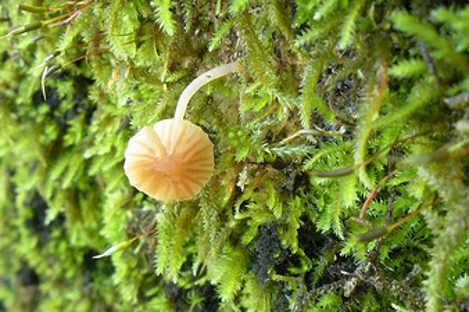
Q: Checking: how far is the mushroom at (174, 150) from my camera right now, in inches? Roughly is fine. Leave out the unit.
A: 2
